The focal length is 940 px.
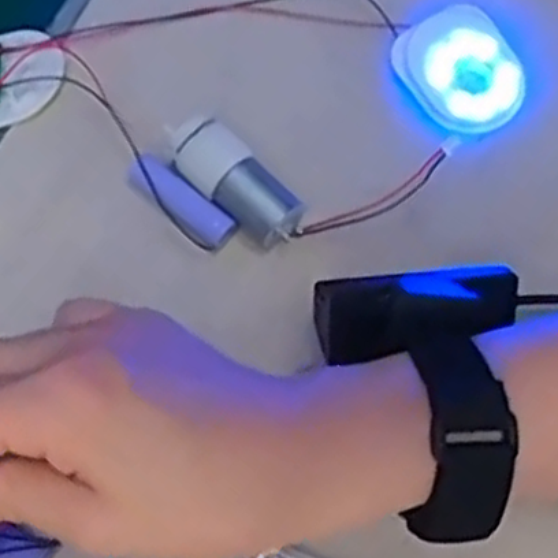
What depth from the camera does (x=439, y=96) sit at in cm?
39.1

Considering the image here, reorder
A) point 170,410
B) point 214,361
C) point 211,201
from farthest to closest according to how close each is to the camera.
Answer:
point 211,201 > point 214,361 > point 170,410

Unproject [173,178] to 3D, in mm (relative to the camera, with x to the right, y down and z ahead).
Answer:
(-43, -41, 384)

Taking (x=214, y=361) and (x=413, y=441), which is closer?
(x=413, y=441)

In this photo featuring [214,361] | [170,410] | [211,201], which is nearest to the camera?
[170,410]

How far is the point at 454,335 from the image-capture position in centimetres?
30.7

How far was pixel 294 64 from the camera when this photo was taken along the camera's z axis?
40.3 centimetres

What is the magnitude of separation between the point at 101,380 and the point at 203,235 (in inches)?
5.23

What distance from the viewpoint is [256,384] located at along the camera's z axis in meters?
0.291

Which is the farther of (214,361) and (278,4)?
(278,4)

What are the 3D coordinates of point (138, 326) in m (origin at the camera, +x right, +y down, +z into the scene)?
(-0.043, 0.014, 0.291)

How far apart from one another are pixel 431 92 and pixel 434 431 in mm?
174

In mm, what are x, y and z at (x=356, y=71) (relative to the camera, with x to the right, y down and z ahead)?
(34, -91, 402)

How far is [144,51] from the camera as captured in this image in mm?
400

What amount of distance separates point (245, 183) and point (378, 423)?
0.448ft

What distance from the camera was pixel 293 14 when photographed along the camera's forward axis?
40.7 cm

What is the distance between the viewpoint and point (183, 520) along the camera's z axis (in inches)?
10.25

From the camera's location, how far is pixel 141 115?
15.52 inches

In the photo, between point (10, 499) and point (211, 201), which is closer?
point (10, 499)

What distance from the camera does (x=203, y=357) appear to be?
296mm

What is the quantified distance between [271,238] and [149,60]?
0.319 feet

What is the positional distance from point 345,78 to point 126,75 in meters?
0.094

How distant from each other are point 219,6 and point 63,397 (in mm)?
219
